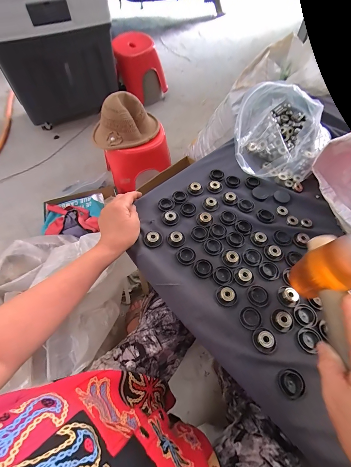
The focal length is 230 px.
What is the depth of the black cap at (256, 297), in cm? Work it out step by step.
Endpoints: (258, 286), (258, 306)
Physical size: about 3.3 cm
Size in pixels = 306 - 286 = 20 px
Distance from the camera = focal length * physical size / size in pixels = 230 * 3.3 / 20 = 38.0 cm
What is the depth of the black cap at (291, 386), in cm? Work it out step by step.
Endpoints: (291, 369), (291, 399)
Physical size: about 4.0 cm
Size in pixels = 399 - 369 = 30 px
Distance from the camera = focal length * physical size / size in pixels = 230 * 4.0 / 30 = 30.7 cm
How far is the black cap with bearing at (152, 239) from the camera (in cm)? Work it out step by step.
Endpoints: (143, 239), (162, 239)
Physical size: about 3.4 cm
Size in pixels = 162 - 143 = 19 px
Distance from the camera = focal length * physical size / size in pixels = 230 * 3.4 / 19 = 41.2 cm
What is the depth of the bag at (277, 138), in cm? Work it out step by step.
Endpoints: (281, 81), (281, 180)
Physical size: about 22.1 cm
Size in pixels = 180 - 81 = 99 px
Distance from the camera = focal length * physical size / size in pixels = 230 * 22.1 / 99 = 51.3 cm
